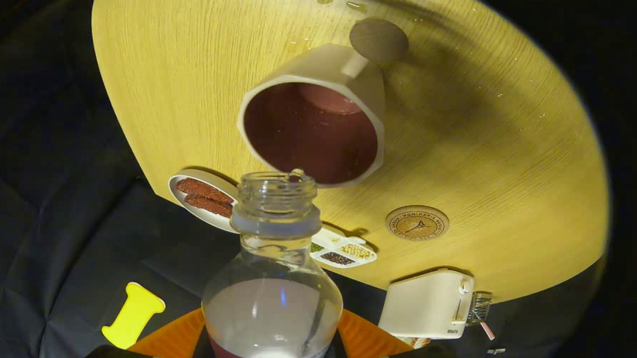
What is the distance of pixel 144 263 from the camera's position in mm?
549

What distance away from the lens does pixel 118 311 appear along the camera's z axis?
41.1cm

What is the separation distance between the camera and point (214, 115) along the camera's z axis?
25.8cm

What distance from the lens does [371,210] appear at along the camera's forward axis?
12.73 inches

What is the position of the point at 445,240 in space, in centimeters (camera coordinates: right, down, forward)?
(20.7, 9.9, 31.9)

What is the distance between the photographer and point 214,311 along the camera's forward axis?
0.073 m

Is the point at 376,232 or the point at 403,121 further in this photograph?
the point at 376,232

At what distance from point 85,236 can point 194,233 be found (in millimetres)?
502

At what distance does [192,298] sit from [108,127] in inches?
29.87

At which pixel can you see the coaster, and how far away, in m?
[417,222], 0.305 m

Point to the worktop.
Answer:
[496,149]

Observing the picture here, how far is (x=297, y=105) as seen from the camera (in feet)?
0.592

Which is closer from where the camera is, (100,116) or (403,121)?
(403,121)

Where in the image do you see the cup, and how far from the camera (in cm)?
(314, 128), 18.1 cm

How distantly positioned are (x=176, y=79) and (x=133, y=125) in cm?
17.7

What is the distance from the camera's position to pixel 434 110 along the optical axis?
18.0 cm

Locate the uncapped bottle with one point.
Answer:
(273, 305)

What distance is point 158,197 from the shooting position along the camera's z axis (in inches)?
28.29

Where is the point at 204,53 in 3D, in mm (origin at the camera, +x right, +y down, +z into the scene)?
(-103, -154, 183)

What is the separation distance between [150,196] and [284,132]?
828 mm

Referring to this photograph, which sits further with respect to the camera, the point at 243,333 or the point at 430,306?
the point at 430,306
